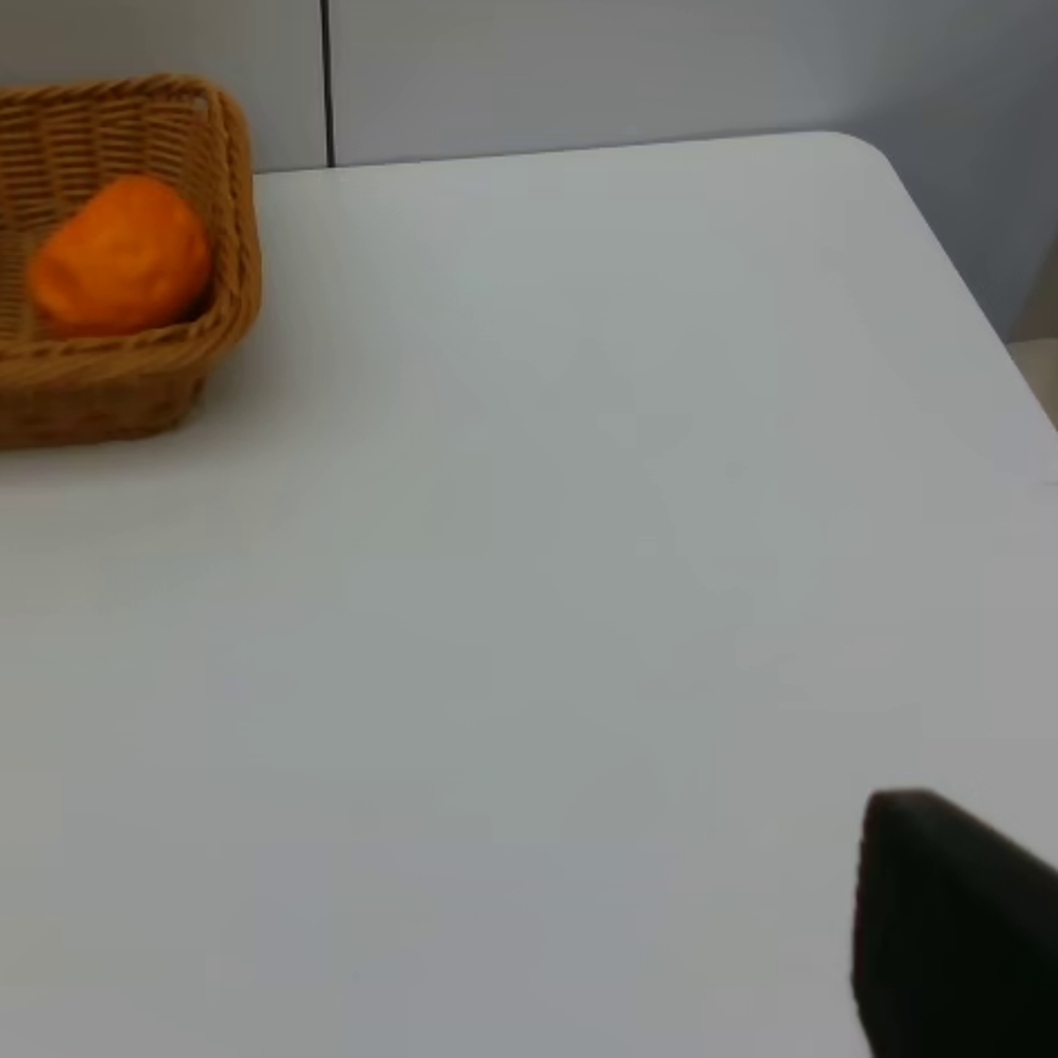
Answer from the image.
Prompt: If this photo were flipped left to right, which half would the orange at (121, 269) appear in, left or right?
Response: Right

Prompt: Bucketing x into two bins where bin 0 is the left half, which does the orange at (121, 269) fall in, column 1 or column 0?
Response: Column 0

